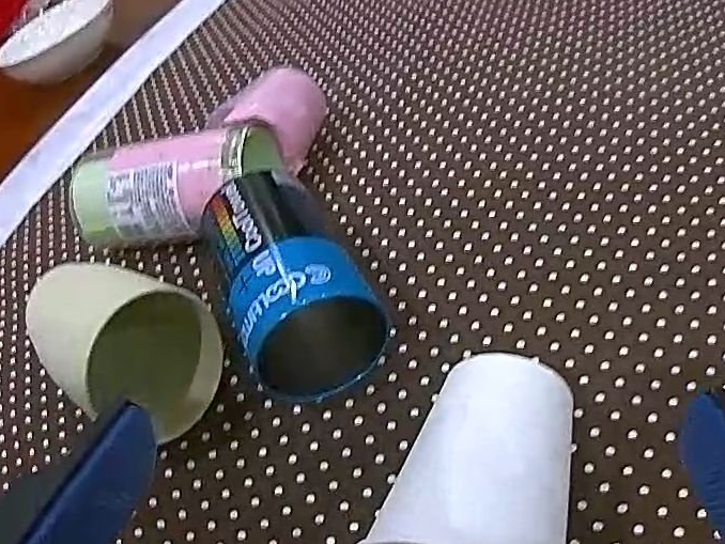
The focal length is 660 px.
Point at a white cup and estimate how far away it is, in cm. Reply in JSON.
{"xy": [469, 531], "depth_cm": 18.4}
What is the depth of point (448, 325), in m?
0.33
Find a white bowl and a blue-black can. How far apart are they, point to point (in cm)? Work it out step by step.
White bowl: pixel (60, 44), depth ≈ 66.6 cm
Blue-black can: pixel (304, 309), depth ≈ 27.7 cm
Difference in the image plane ≈ 43.6 cm
Depth difference = 66.6 − 27.7 = 38.9 cm
Straight-line distance = √(difference in the image plane² + depth difference²) = √(43.6² + 38.9²) = 58.4 cm
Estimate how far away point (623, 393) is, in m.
0.27
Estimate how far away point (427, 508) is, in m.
0.19
